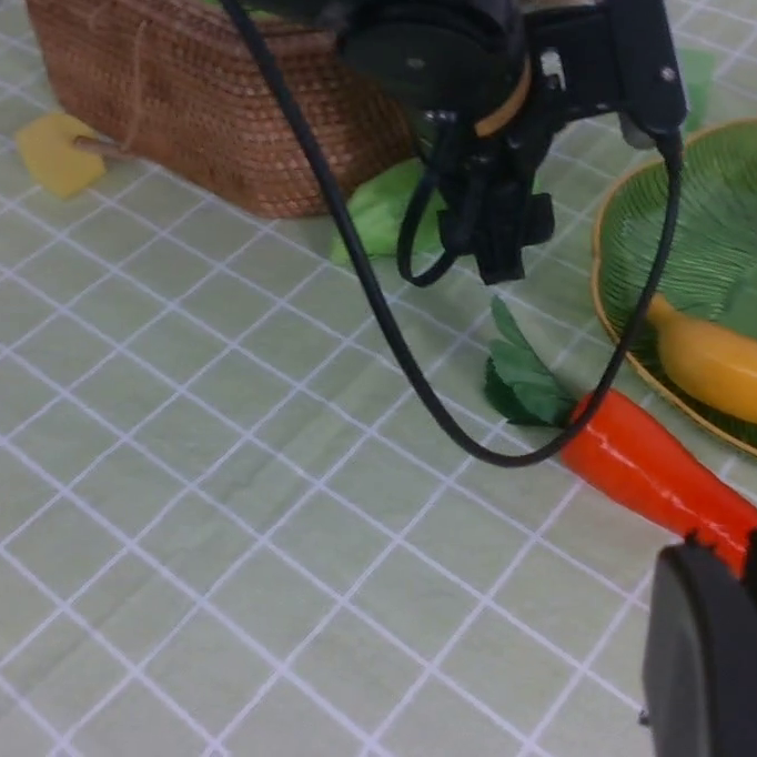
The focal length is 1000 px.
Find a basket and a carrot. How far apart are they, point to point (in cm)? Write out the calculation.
Basket: at (151, 72), depth: about 57.5 cm
Carrot: at (625, 455), depth: about 44.7 cm
Offset in the image plane: about 31.3 cm
Depth offset = 57.5 - 44.7 = 12.8 cm
Total distance = sqrt(offset in the image plane^2 + depth offset^2) = sqrt(31.3^2 + 12.8^2) = 33.8 cm
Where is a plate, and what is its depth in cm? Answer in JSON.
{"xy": [738, 283], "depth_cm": 54.8}
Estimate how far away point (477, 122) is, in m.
0.41
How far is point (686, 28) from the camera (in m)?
0.71
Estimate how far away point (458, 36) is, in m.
0.35
